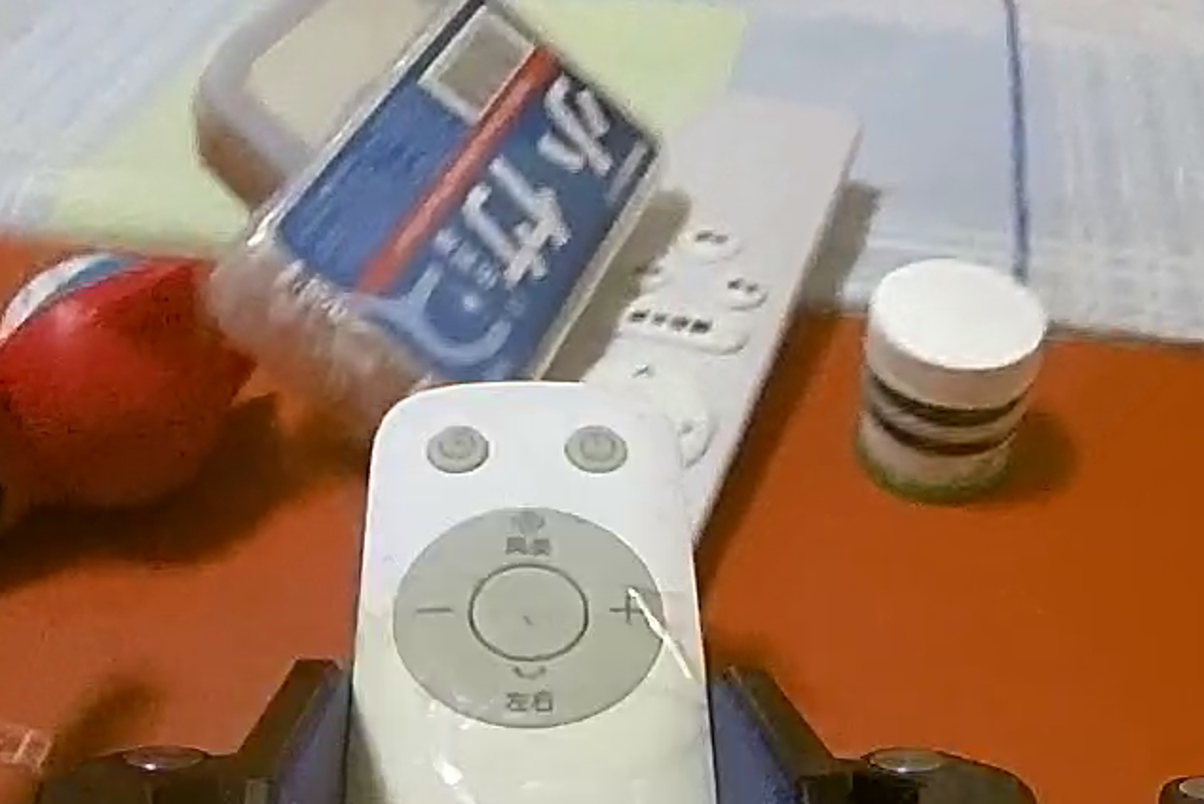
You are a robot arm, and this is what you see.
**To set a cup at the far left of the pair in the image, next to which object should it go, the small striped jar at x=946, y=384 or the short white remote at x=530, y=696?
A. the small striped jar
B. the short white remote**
B

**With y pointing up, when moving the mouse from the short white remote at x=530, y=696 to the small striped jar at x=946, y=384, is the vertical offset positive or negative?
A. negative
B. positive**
B

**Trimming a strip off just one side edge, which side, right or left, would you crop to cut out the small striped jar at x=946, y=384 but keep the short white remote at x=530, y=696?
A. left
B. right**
B

